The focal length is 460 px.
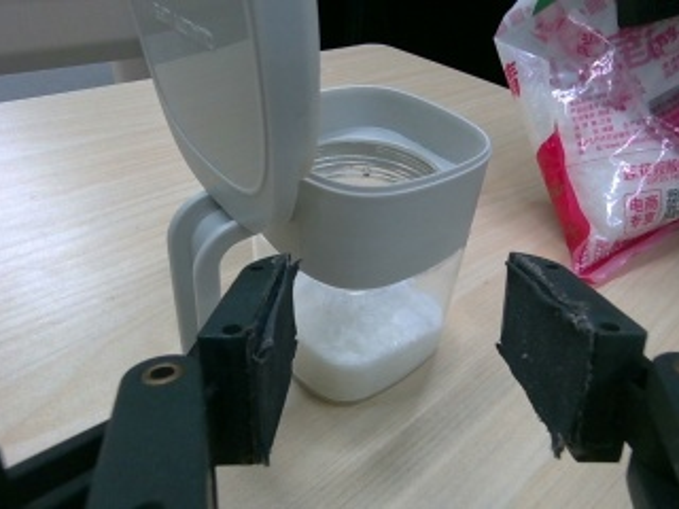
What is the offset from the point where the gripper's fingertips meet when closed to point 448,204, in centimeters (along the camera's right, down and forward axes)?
(1.8, -2.3, 2.9)

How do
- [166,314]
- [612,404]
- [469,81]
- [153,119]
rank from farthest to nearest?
[469,81] > [153,119] > [166,314] > [612,404]

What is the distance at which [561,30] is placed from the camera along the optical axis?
0.282m

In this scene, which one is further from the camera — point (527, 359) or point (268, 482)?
point (268, 482)

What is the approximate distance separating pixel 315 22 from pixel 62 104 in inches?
16.53

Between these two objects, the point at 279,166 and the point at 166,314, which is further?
the point at 166,314

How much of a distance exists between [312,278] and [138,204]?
195mm

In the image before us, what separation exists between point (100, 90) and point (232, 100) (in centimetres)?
42.2

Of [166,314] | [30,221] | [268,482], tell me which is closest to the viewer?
[268,482]

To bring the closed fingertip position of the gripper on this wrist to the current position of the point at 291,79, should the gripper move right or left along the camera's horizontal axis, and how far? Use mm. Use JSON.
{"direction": "left", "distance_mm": 25}

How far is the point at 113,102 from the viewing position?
426mm

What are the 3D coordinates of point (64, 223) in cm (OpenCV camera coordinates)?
(-16.2, -1.8, 28.1)

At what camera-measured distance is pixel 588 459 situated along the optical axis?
0.072m

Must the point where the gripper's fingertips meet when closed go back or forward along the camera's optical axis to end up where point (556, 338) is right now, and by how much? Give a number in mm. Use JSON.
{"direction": "back", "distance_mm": 35}

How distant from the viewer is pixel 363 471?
169 millimetres

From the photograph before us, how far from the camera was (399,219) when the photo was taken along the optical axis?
134mm

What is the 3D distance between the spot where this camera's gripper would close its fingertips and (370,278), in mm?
32

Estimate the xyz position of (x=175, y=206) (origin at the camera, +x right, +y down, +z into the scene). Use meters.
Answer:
(-0.104, -0.030, 0.299)

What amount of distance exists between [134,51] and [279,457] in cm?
172.6

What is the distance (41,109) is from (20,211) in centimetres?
16.7

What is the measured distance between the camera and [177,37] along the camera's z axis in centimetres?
11.1

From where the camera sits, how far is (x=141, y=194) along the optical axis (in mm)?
309

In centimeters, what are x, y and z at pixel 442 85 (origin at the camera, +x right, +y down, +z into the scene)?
(11.8, -19.3, 51.9)

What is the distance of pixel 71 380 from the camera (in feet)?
0.647

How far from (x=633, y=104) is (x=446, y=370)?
21.3 centimetres

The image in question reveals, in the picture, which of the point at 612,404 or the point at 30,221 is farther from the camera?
the point at 30,221

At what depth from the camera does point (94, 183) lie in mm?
317
